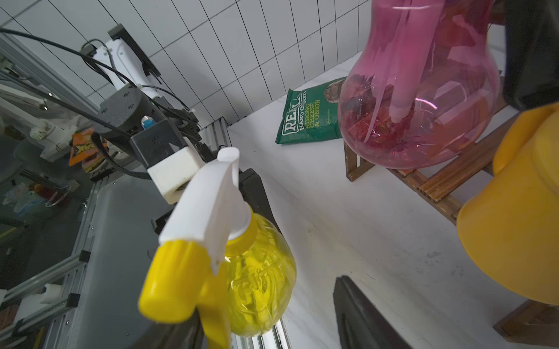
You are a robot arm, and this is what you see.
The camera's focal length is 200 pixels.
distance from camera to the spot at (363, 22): 67.4 cm.
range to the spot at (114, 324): 44.4 cm.
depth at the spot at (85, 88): 51.8 cm.
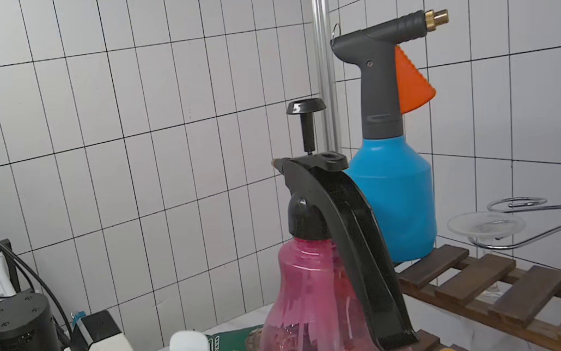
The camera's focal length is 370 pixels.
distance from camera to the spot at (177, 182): 81.4 cm.
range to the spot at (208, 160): 85.3 cm.
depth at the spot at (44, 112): 61.9 cm.
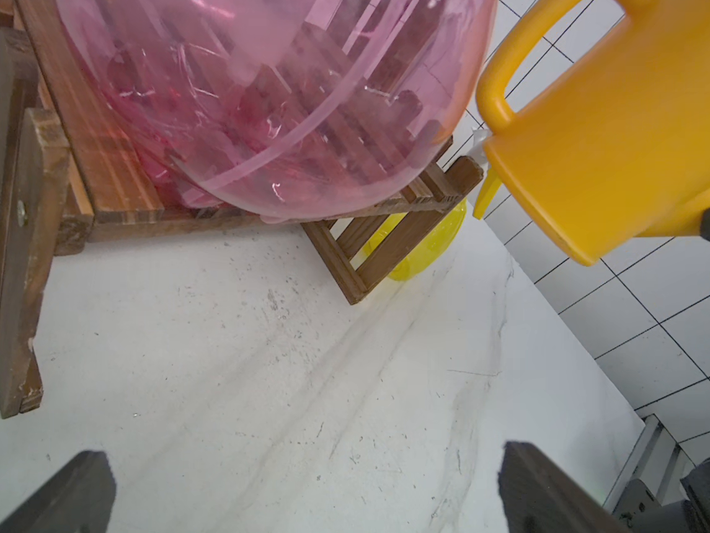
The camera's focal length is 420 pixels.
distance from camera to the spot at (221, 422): 26.5 cm.
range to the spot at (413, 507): 33.2 cm.
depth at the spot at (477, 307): 58.1 cm.
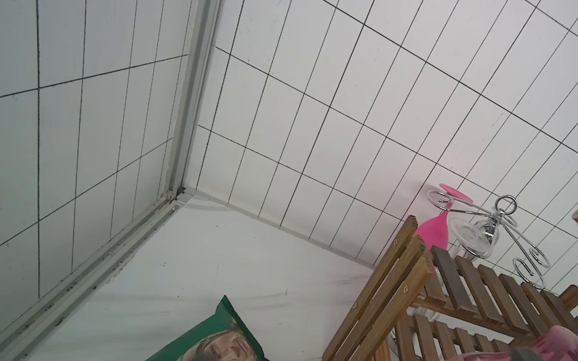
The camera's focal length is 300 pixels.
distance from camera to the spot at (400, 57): 53.3 cm.
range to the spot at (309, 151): 64.4 cm.
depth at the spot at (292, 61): 57.4 cm.
